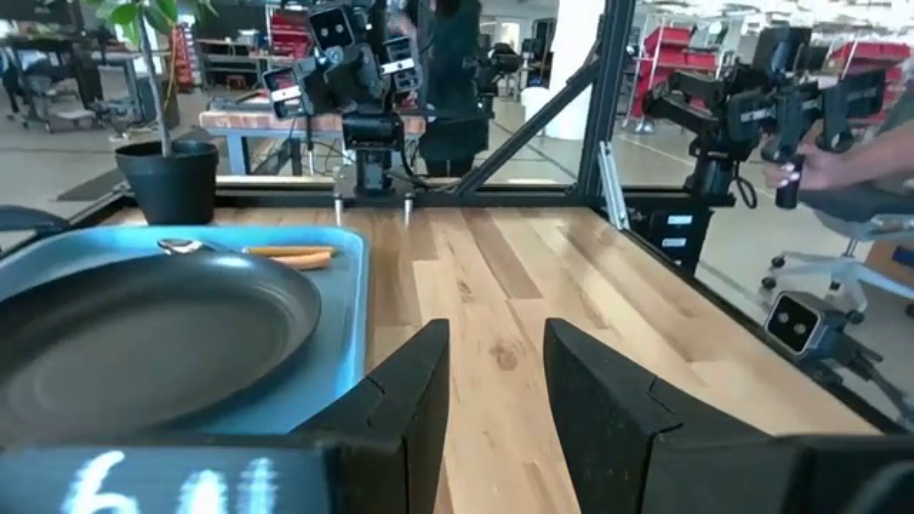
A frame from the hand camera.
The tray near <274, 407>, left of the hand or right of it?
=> Left
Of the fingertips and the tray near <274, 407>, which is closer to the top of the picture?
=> The fingertips
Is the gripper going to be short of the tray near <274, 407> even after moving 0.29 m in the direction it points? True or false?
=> False
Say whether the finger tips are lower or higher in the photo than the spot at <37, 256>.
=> Lower
